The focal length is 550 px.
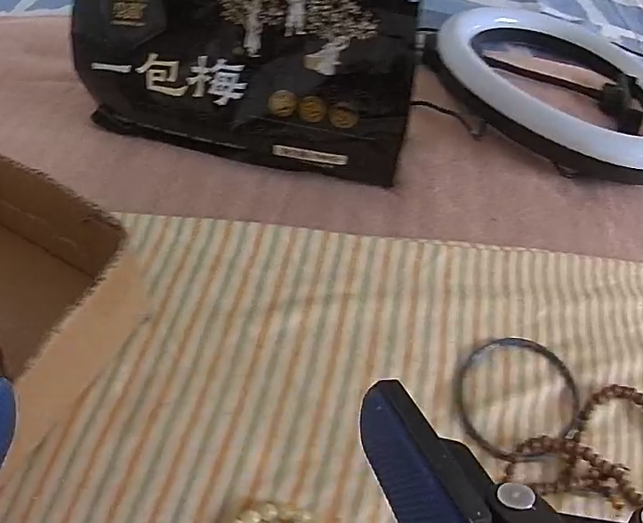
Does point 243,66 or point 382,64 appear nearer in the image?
point 382,64

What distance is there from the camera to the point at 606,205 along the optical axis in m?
0.367

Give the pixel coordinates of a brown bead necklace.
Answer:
(591,462)

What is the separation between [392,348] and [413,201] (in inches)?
4.49

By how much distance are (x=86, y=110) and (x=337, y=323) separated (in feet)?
0.883

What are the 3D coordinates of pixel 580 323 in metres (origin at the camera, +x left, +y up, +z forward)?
(-0.157, -0.037, 0.300)

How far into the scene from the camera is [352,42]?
12.03 inches

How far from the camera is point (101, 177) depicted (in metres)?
0.350

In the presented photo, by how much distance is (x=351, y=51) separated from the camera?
0.308m

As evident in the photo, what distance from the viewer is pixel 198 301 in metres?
0.291

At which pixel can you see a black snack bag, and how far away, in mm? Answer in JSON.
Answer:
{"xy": [245, 60], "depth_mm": 329}

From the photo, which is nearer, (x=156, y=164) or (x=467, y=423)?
(x=467, y=423)

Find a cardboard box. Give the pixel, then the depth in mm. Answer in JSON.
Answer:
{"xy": [80, 317], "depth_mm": 214}

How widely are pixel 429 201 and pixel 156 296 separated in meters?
0.185

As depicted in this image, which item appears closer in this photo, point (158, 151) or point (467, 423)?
point (467, 423)

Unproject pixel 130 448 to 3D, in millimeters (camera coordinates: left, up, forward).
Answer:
(86, -90, 236)

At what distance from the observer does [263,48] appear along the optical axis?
323 mm

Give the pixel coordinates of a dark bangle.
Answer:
[516,398]

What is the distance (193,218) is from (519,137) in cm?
24.3

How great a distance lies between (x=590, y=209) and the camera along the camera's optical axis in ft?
1.194

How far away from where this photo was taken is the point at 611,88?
434 millimetres

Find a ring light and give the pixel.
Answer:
[560,95]
